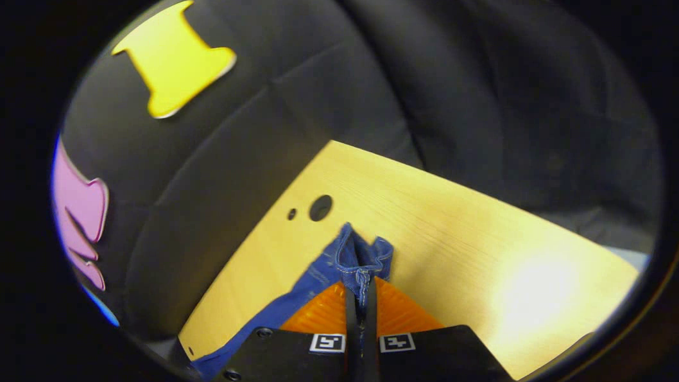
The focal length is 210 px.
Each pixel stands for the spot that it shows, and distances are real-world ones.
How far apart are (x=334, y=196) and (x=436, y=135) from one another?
377mm

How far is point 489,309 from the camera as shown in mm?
125

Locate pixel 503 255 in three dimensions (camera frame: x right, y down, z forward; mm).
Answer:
(166, 77, 151)

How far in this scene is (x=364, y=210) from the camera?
294mm

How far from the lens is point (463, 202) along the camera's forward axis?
21.6 cm

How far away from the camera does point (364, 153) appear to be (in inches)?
14.91

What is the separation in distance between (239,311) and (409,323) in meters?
0.38

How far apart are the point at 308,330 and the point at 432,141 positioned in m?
0.60

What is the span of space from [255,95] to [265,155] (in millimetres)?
142

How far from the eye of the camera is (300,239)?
33.1 centimetres

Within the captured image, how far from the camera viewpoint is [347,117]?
0.47 meters

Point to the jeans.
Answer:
(354, 262)

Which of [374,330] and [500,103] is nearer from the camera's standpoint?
[374,330]

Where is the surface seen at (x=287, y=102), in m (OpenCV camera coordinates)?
(-0.109, -0.202, 0.371)

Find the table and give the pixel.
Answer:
[489, 243]

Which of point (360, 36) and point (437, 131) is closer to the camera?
point (360, 36)

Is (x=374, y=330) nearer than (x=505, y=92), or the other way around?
(x=374, y=330)

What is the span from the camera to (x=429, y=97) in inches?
16.78

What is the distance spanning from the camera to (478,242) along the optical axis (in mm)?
177
